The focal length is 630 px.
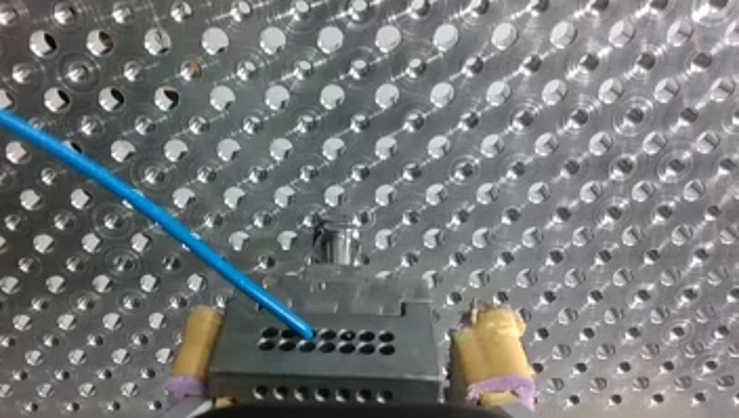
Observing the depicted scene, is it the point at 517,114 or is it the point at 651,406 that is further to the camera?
the point at 651,406

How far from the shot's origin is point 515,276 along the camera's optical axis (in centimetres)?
27.4

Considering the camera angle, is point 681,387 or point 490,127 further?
point 681,387

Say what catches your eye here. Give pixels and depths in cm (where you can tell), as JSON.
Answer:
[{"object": "grey connector block", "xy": [328, 351]}, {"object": "short metal stud", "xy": [339, 244], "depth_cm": 25.2}, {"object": "blue cable", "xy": [108, 183]}]

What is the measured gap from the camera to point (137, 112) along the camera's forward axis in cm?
23.5

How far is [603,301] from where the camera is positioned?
11.11 inches

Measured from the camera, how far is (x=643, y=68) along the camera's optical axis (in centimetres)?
23.6

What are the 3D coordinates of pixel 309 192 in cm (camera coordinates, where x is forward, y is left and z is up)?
(25.2, 2.4, 0.7)

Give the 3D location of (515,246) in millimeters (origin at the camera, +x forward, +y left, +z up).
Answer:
(267, -61, -16)

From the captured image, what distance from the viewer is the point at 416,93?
0.24 m

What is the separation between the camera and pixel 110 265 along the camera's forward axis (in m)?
0.27

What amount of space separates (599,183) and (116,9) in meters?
0.19

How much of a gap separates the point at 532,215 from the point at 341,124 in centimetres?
8.7

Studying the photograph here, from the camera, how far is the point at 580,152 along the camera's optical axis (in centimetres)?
24.9

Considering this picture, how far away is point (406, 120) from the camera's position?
241mm

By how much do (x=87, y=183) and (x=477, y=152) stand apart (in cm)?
15.4

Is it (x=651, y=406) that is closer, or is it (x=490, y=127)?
(x=490, y=127)

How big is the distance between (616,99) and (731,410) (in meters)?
0.18
